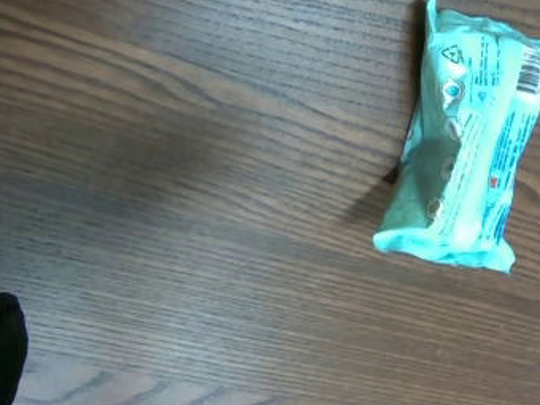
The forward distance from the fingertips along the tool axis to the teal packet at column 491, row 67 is 0.161 meters.
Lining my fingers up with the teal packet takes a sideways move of 0.096 meters to the right.
